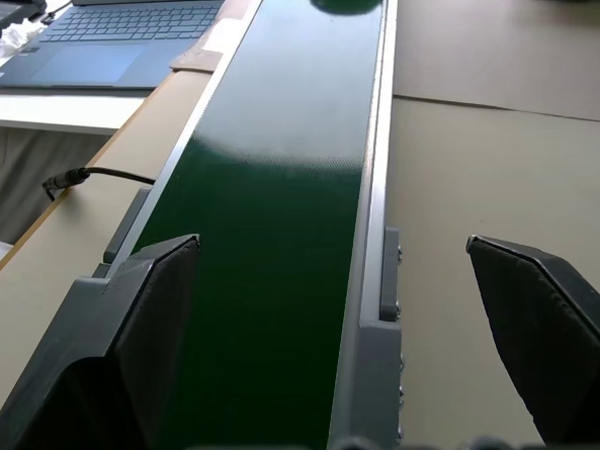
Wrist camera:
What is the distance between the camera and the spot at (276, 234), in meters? Approximately 0.151 meters.
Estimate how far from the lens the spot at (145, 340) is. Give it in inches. About 2.7 inches.
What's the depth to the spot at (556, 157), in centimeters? Around 24.9 centimeters.
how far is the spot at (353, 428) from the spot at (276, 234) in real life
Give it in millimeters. They're about 73 millimeters apart.
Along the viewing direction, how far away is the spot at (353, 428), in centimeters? The spot at (353, 428) sits about 10.4 centimeters away.
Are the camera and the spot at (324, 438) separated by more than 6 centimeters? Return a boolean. True
